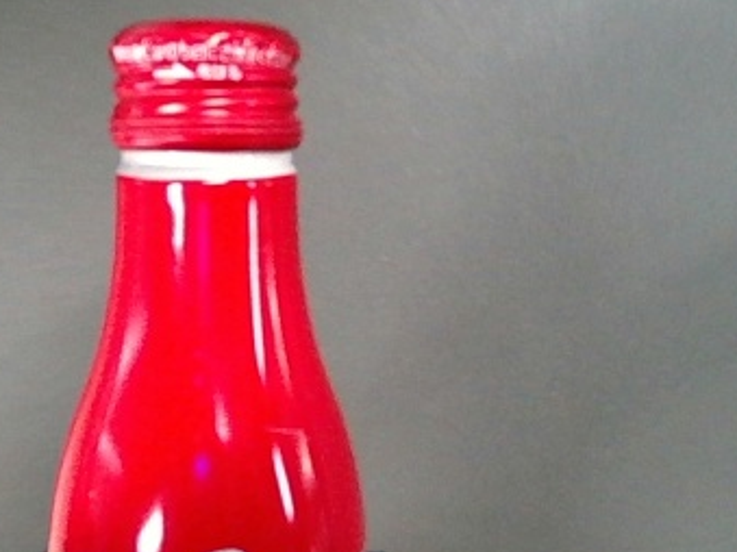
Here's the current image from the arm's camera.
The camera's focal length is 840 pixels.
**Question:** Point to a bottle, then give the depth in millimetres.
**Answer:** column 203, row 503, 107 millimeters

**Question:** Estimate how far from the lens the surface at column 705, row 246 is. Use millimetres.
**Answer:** 302

